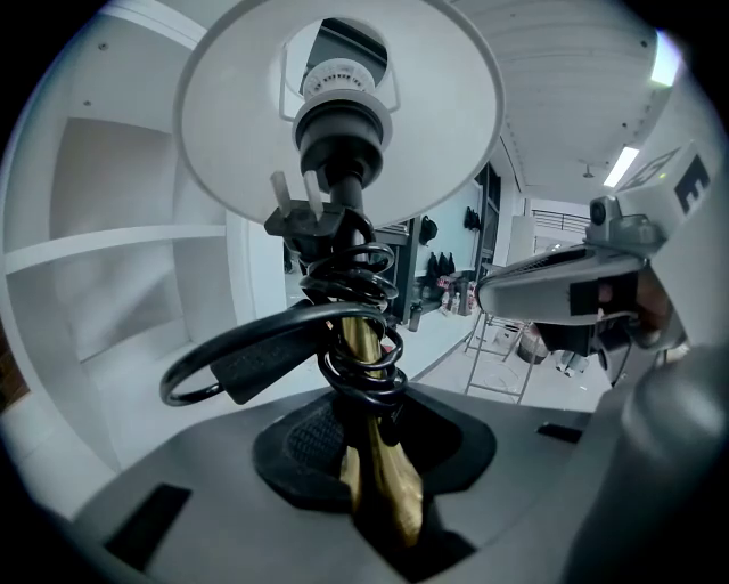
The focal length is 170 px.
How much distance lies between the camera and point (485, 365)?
1.392 meters

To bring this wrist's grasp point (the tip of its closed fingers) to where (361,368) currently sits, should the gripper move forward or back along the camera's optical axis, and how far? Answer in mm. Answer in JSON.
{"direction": "back", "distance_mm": 37}

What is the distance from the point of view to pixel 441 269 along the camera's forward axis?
5.403 ft

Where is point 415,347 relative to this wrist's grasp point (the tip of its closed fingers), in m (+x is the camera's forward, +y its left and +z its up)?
(1.059, -0.337, -0.330)

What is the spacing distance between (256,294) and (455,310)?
5.717 feet

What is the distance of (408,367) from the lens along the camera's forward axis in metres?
1.127

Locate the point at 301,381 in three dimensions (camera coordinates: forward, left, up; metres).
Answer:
(0.699, 0.294, -0.397)

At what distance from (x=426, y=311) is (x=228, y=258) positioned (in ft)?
5.497

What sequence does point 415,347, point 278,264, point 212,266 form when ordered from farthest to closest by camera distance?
1. point 415,347
2. point 278,264
3. point 212,266

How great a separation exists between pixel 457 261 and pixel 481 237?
2.337 feet

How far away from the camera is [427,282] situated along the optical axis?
179.3cm

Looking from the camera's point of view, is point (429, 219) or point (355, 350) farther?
point (429, 219)

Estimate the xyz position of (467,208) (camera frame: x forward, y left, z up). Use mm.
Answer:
(1823, -1248, 1058)

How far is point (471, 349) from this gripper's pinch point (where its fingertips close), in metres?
1.998

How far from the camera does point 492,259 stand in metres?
2.769

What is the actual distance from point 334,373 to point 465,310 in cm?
188.0

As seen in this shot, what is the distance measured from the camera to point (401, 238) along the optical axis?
113.1 cm

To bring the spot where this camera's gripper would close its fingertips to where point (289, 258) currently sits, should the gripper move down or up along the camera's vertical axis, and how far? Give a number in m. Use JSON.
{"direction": "up", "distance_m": 0.229}

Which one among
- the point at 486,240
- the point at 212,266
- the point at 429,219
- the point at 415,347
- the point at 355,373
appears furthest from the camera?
the point at 486,240

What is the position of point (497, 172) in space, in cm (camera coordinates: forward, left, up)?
(221.4, -229.1, 212.3)

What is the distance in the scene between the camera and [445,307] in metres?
1.712

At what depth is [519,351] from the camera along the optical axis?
1.520 m

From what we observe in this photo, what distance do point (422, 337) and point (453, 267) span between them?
3.265 feet

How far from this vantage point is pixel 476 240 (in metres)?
2.177

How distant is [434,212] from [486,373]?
60.49 inches

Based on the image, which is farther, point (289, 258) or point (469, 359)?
point (469, 359)

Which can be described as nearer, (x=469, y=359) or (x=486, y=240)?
(x=469, y=359)
